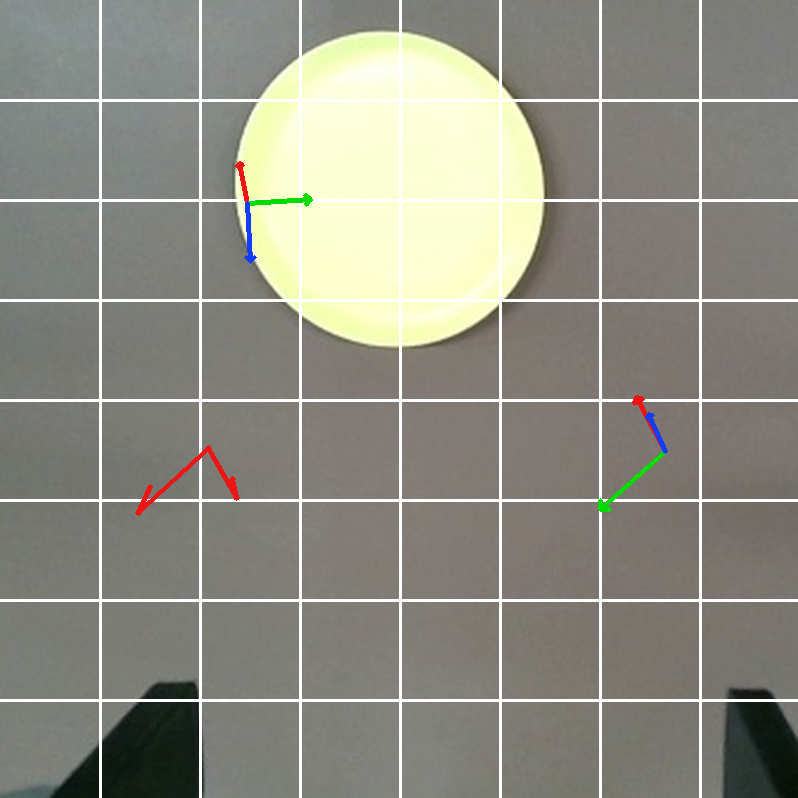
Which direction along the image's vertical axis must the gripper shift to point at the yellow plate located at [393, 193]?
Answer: Up.
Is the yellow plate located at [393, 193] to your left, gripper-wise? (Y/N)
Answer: Y.
